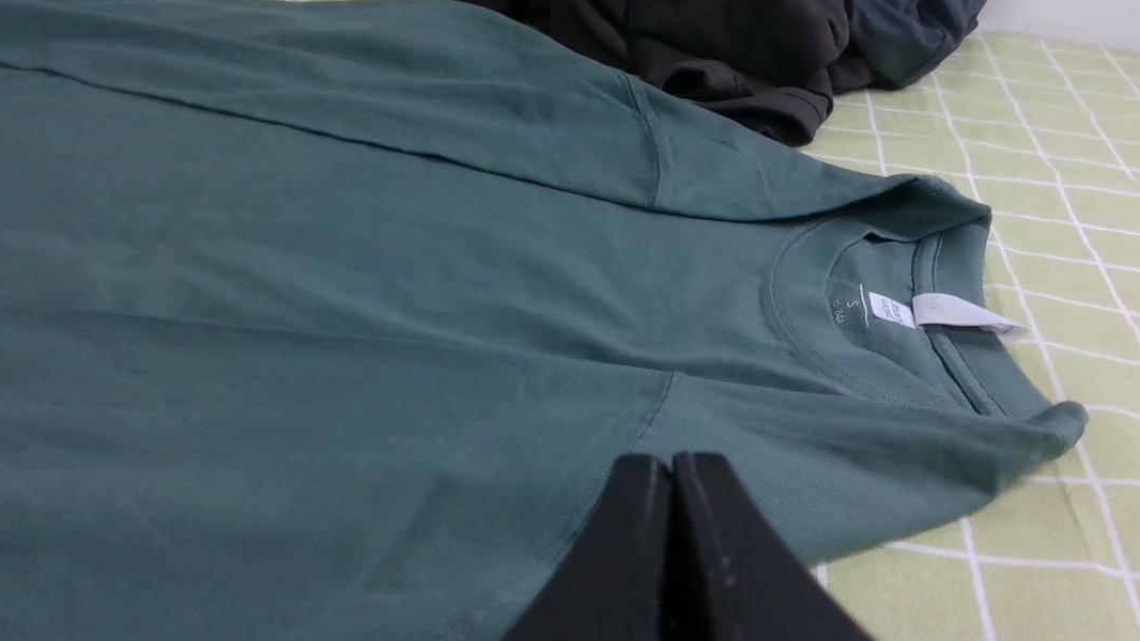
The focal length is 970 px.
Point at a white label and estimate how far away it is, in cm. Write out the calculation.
Position in the image: (940, 308)
Endpoints: (913, 305), (1026, 330)
Apparent size = √((1026 - 913)² + (330 - 305)²) = 116 px
True size ≈ 4.7 cm
Depth = focal length · true size / apparent size = 970 · 4.7 / 116 = 39.3 cm
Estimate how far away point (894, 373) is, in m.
0.381
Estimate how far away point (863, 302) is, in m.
0.421
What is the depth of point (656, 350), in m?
0.378
